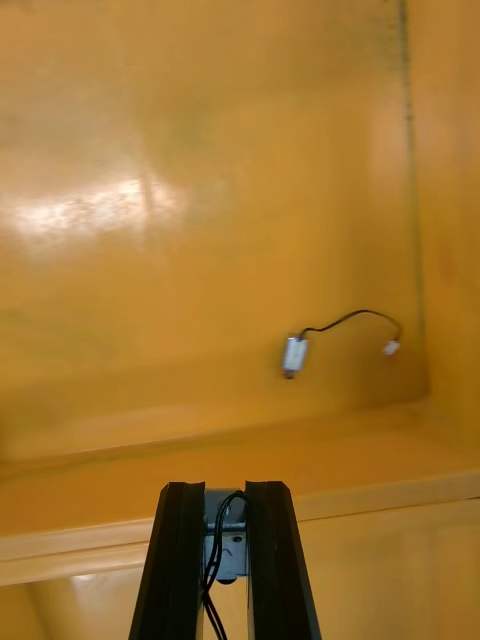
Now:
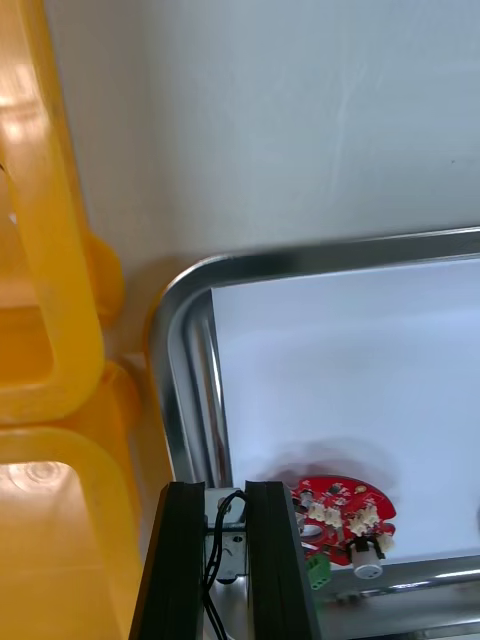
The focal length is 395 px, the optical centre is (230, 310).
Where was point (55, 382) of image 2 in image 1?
out of view
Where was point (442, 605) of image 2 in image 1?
out of view
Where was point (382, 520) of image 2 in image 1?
out of view
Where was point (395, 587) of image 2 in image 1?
out of view
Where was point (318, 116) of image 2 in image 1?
out of view
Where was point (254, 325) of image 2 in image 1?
out of view
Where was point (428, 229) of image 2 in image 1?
out of view
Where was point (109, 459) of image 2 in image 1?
out of view
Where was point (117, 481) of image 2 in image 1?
out of view
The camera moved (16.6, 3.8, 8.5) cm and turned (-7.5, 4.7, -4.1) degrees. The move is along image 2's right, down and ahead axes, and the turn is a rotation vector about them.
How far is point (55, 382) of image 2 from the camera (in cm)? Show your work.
In image 1: out of view, so can't triangulate
Estimated depth ≈ 12.6 cm
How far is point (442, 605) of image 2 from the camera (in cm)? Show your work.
In image 1: out of view, so can't triangulate
Estimated depth ≈ 25.0 cm
